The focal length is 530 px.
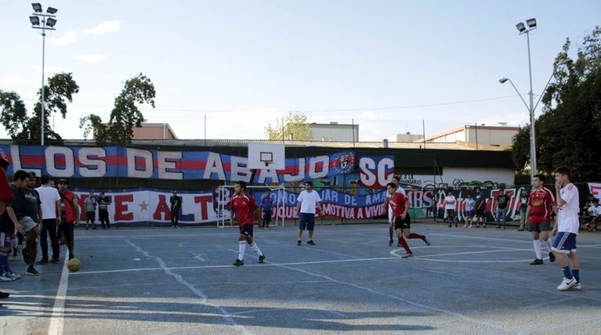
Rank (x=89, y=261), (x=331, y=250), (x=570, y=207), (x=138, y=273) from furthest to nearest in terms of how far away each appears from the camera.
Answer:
(x=331, y=250) > (x=89, y=261) > (x=138, y=273) > (x=570, y=207)

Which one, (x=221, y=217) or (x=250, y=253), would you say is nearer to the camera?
(x=250, y=253)

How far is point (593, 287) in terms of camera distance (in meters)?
8.45

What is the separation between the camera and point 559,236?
8398mm

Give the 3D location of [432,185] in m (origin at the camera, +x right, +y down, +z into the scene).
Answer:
(10.59, 1.41, 42.53)

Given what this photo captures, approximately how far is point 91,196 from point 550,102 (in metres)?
30.5

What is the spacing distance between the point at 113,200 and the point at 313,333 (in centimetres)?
2383

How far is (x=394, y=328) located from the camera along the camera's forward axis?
5.86 metres

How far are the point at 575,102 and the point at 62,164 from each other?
97.2ft

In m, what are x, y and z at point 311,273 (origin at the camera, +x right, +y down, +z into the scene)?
(0.20, 2.00, 9.97)

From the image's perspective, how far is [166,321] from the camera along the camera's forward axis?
6.21 metres

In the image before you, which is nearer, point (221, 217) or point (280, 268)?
point (280, 268)

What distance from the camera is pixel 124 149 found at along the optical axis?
2933cm

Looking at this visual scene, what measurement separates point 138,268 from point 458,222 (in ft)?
75.5

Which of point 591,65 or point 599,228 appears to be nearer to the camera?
point 599,228

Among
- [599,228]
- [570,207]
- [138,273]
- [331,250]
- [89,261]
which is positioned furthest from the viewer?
[599,228]

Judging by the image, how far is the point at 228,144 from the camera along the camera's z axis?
160 ft

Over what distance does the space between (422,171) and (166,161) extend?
2174 centimetres

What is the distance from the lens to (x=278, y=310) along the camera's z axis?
677cm

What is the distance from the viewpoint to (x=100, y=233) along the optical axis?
22516 millimetres

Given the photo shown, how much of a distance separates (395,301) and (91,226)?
2310 centimetres

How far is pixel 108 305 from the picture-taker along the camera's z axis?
23.4 feet

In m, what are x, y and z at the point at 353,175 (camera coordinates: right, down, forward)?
(3.75, 0.58, 37.62)
